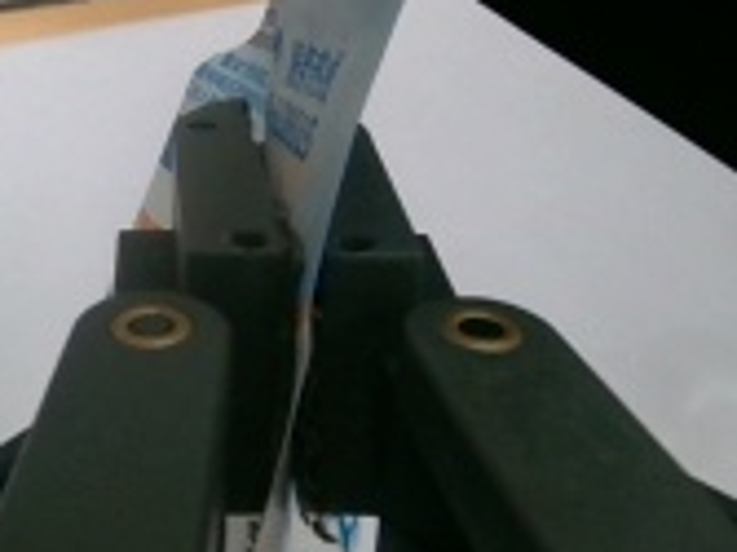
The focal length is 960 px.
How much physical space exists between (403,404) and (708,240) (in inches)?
17.39

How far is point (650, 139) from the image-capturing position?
55.6 centimetres

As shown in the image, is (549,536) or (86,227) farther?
(86,227)

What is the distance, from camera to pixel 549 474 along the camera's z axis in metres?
0.066

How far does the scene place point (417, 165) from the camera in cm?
43.3

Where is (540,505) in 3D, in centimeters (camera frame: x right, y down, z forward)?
(1.0, 1.4, 6.3)

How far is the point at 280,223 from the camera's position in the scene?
93 mm

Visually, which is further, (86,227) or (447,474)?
(86,227)

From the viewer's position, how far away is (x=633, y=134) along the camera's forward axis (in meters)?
0.552

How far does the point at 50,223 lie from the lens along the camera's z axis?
0.309 meters

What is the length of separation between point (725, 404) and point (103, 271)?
24.1 centimetres

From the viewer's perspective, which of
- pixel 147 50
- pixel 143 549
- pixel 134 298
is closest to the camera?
pixel 143 549

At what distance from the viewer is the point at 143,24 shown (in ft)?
1.423

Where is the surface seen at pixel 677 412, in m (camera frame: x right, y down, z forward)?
(0.109, 0.049, 0.377)

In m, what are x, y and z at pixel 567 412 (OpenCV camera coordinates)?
(0.014, 0.010, 0.072)

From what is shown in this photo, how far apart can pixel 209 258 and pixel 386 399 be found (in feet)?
0.065

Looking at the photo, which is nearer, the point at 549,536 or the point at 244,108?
the point at 549,536

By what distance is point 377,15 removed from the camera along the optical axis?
8.8cm

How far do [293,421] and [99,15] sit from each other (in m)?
0.408

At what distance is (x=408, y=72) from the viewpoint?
501 millimetres

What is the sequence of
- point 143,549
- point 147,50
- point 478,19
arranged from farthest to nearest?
point 478,19
point 147,50
point 143,549
